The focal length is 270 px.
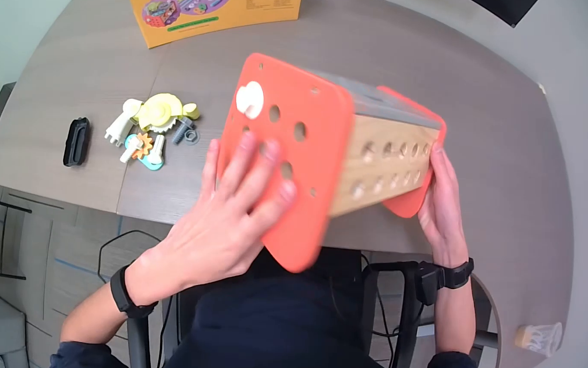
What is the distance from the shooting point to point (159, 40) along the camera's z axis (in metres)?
0.512

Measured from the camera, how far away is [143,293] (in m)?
0.238

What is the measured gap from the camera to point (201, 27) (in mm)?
530

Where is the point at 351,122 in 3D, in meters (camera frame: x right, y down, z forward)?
(0.040, -0.042, 0.175)

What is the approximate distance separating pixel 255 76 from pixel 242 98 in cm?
2.5

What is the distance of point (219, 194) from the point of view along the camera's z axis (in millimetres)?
253

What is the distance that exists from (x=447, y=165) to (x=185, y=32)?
0.612 m

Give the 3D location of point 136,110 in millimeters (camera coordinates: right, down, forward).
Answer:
(-301, -149, 436)

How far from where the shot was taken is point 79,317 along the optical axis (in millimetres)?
220

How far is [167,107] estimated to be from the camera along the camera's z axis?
1.461 feet

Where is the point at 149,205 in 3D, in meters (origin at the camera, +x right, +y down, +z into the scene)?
(-0.263, 0.039, 0.434)

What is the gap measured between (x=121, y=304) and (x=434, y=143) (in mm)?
439

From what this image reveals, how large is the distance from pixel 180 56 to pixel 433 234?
62.3cm

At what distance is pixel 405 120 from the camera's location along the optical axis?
0.252 metres

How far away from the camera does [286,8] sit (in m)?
0.561

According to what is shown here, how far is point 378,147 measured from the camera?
22.5cm

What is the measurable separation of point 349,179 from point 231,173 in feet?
0.352
